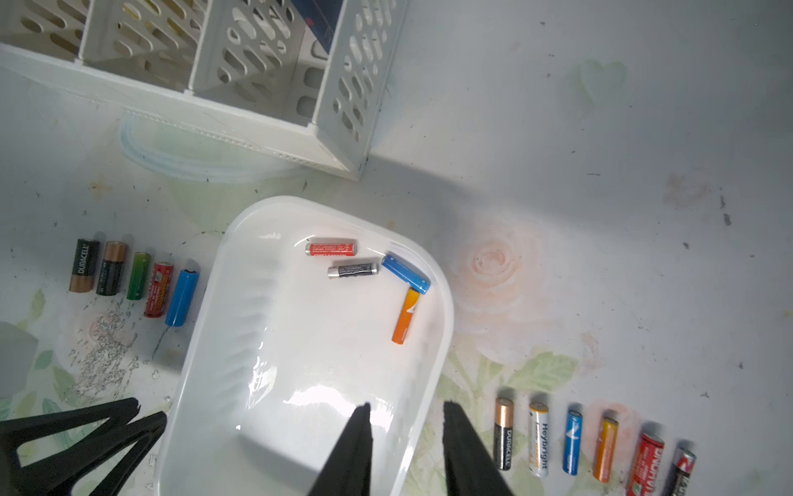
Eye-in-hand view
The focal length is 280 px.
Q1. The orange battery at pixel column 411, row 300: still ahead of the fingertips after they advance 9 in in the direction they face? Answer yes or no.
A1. no

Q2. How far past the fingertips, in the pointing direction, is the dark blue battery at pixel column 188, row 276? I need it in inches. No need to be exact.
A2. 6 in

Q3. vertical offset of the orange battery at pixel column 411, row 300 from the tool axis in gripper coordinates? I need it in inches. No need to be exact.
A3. down 2 in

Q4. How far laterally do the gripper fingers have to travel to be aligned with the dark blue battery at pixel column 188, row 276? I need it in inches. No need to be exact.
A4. left 8 in

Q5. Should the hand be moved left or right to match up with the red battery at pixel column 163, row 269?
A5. left

